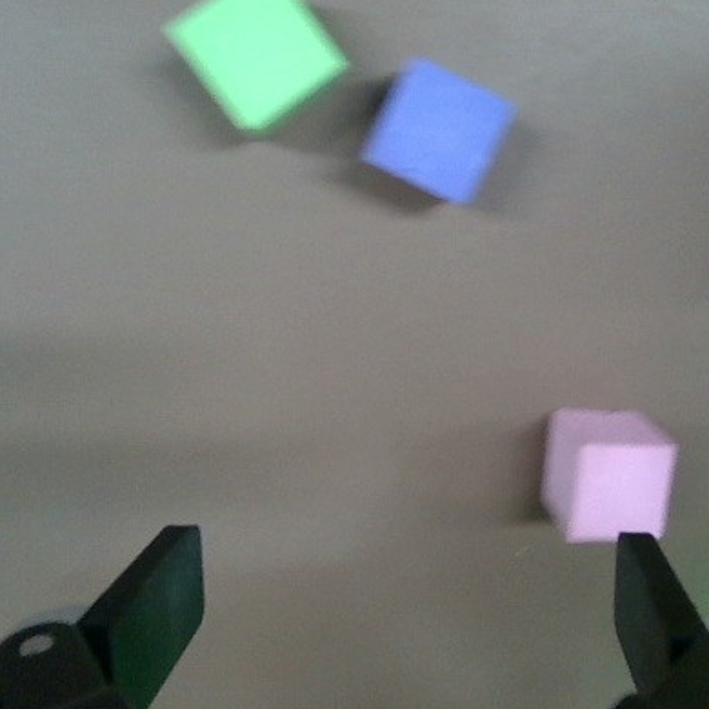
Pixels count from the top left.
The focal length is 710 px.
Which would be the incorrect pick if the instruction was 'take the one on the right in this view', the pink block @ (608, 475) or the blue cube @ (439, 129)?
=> the blue cube
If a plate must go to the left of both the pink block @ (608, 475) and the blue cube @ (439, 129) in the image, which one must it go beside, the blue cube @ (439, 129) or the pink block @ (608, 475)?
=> the blue cube
